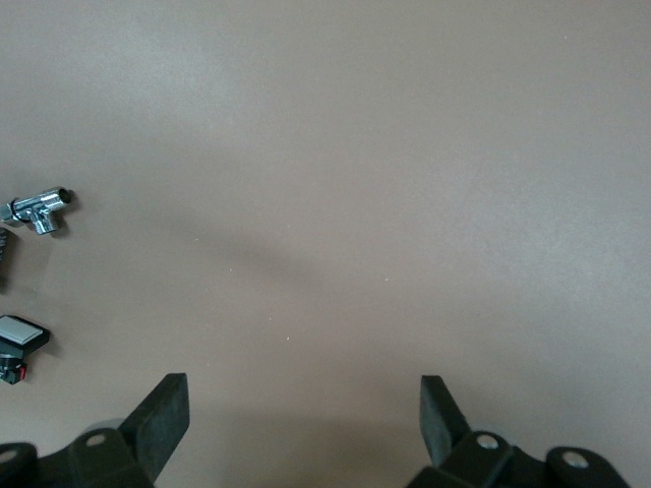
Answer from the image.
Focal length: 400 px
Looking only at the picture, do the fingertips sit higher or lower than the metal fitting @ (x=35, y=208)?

The fingertips are lower in the picture.

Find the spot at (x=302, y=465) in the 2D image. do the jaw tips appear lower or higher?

The jaw tips are higher in the 2D image.

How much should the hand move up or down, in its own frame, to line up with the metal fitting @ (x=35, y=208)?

That's 8.1 cm up, gripper frame.

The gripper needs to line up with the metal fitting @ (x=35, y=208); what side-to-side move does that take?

Just about 25.7 cm to the left.

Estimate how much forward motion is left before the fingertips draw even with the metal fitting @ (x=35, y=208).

About 19.8 cm.

